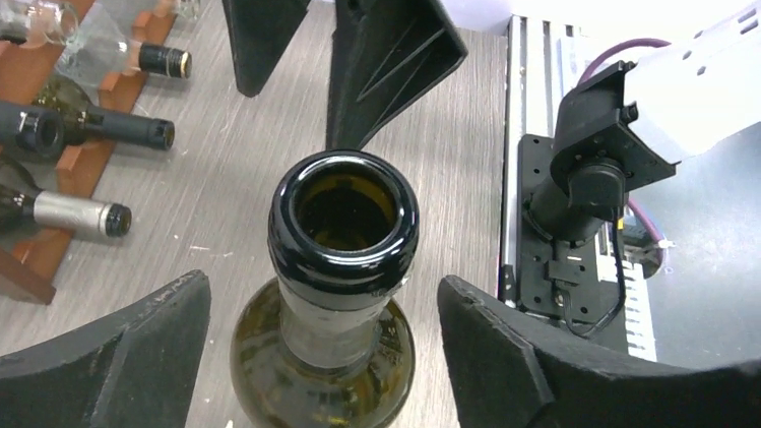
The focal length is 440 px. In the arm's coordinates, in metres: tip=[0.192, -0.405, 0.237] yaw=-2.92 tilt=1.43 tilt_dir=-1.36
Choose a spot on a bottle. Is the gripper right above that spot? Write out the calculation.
Bottle: at (322, 343)
Where the gripper would land: (322, 282)
Offset right in the image ≈ 0.000 m
Offset up in the image ≈ -0.027 m
Image right, in the arm's axes = (cos(yaw), sin(yaw)) = (cos(-2.92), sin(-2.92)) = (-0.976, -0.220)
Image up, in the arm's axes = (-sin(yaw), cos(yaw)) = (0.220, -0.976)
Move = offset right * image right + offset up * image up = 0.000 * (-0.976, -0.220) + (-0.027) * (0.220, -0.976) = (-0.006, 0.026) m
New position = tip + move = (0.192, -0.405) + (-0.006, 0.026) = (0.186, -0.379) m
Length of the move = sqrt((-0.006)^2 + 0.026^2) = 0.027 m
Lined up (within 0.02 m)? 0.027 >= 0.02, so no
